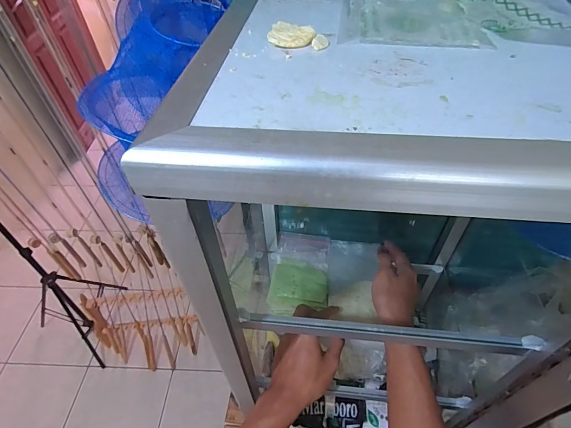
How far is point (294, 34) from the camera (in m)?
0.269
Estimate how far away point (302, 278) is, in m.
0.605
